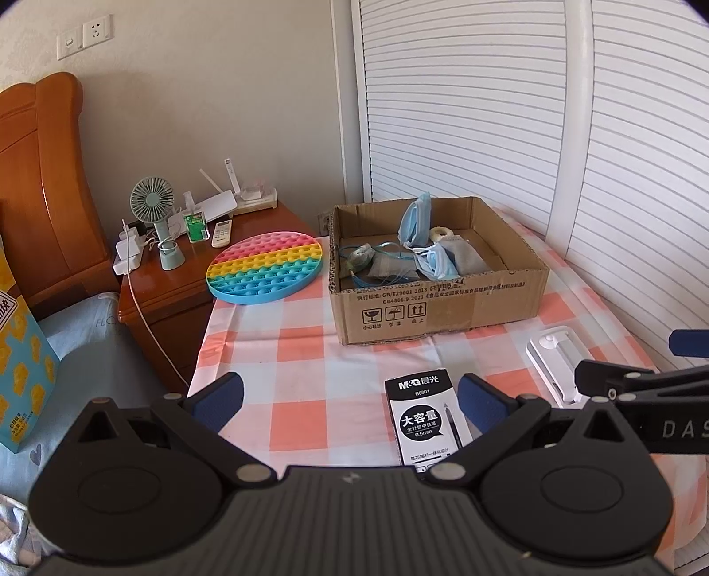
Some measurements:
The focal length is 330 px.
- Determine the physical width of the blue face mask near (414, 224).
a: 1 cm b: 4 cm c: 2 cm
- b
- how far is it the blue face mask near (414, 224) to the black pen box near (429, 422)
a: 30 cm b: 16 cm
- a
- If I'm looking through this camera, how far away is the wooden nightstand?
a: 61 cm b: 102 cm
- a
